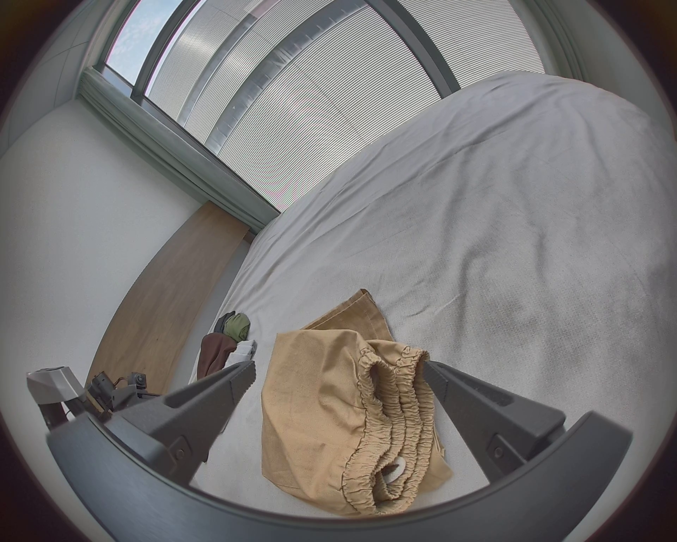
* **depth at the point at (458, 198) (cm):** 25.1
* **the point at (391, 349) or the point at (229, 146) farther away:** point at (229, 146)
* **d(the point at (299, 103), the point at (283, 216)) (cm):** 69.2
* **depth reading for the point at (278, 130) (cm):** 91.7
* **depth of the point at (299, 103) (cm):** 80.3
